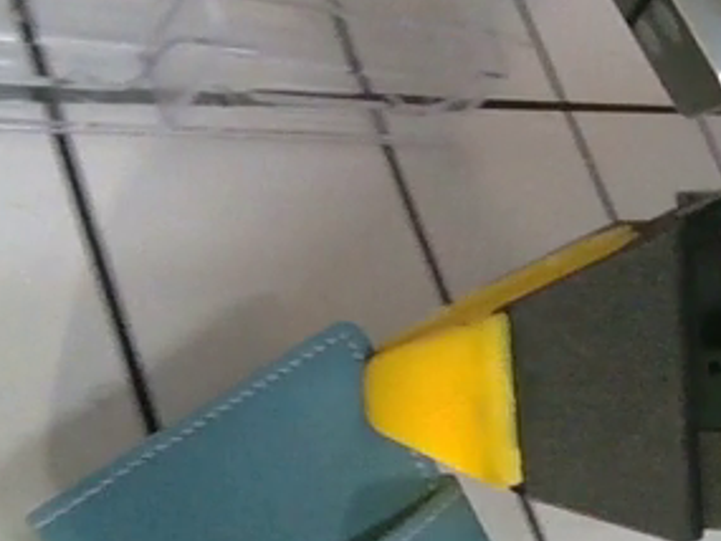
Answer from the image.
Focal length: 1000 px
Can you tell if point (378, 228) is more than 50 cm away from the camera? Return a boolean. false
What distance is there between point (641, 135) and point (378, 228)? Around 16.3 cm.
Compute the depth difference, point (641, 135) minus point (51, 46). 15.9 cm farther.
Looking at this photo, what's the depth of point (441, 365)? Estimated at 19.3 cm.
